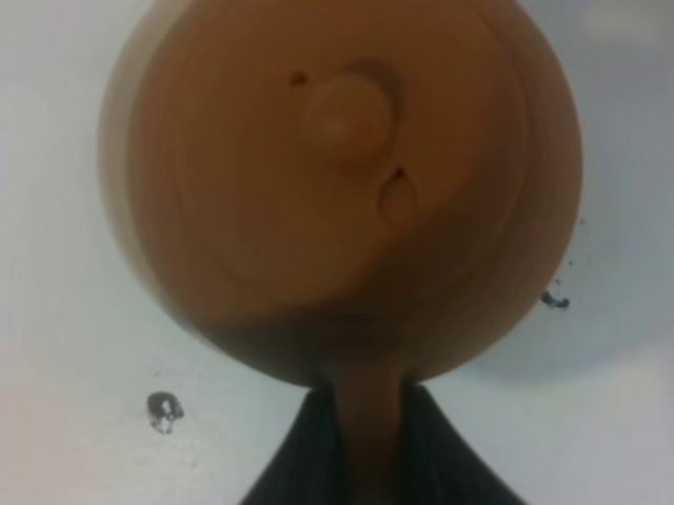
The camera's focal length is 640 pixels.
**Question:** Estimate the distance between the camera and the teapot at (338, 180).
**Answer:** 14.4cm.

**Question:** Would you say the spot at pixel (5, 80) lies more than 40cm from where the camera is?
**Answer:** No.

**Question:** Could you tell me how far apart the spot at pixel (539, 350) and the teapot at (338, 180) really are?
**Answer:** 7.3cm.

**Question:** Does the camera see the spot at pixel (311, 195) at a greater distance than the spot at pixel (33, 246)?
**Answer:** No.

